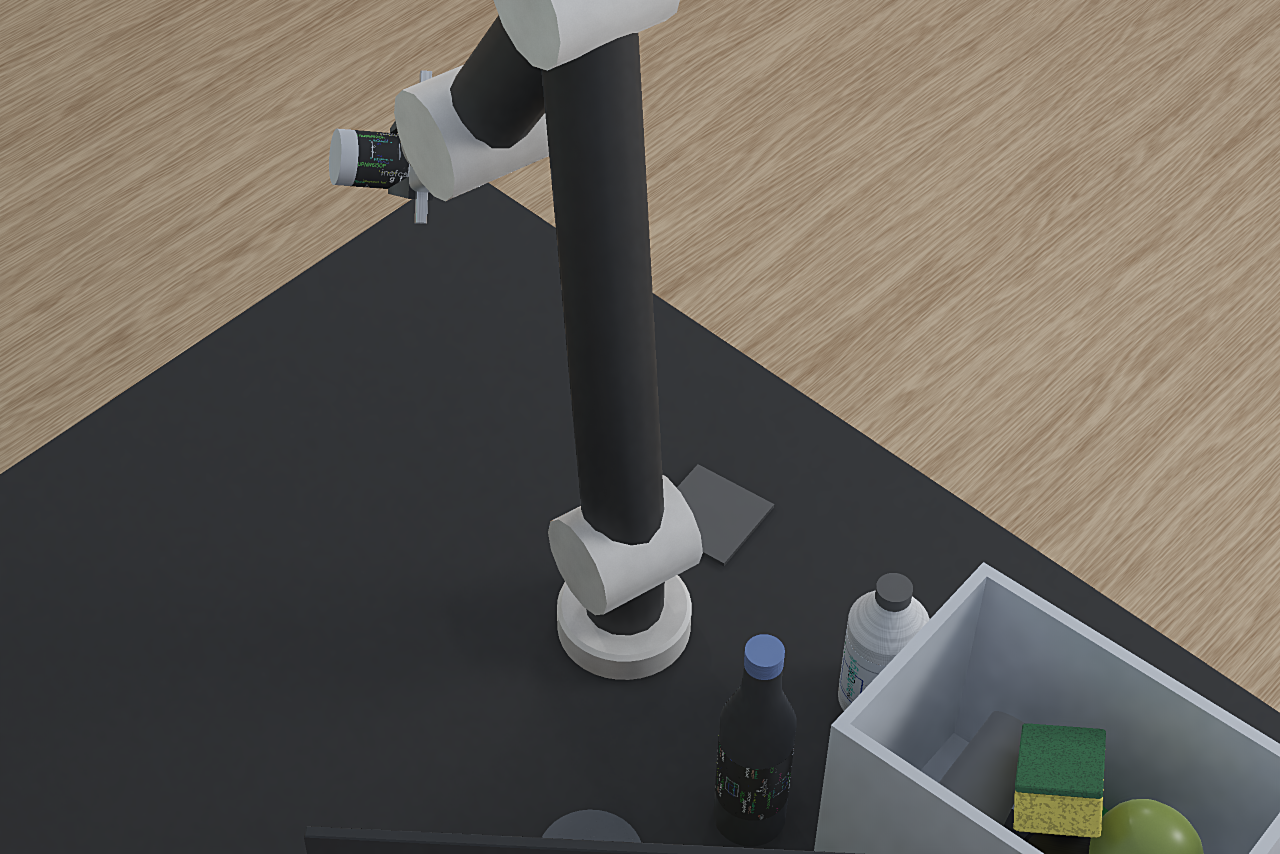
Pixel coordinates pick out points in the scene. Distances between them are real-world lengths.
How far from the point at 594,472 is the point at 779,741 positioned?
0.259 meters

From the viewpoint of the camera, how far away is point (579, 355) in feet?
5.593

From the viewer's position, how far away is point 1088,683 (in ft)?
5.689

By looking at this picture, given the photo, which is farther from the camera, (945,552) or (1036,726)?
(945,552)

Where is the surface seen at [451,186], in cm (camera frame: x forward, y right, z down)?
(168.1, -14.2, -18.1)

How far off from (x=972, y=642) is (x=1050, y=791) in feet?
0.690

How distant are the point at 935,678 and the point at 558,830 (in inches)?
13.16

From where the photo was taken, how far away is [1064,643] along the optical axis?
1.724m

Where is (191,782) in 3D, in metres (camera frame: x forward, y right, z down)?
(1.862, -0.374, 0.296)

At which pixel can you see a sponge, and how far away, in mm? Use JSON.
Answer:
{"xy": [1060, 780], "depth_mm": 1625}

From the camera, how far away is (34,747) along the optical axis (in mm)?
1883

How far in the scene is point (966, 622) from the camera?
5.772 feet

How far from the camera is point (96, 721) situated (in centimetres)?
190.1

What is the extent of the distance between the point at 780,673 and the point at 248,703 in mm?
500

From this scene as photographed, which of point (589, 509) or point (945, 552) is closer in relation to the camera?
point (589, 509)

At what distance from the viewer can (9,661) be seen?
6.369 ft

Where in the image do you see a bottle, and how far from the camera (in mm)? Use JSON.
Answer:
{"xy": [755, 749], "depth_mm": 1724}

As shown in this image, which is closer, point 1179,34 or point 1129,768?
point 1129,768

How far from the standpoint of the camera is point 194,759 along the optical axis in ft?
6.159
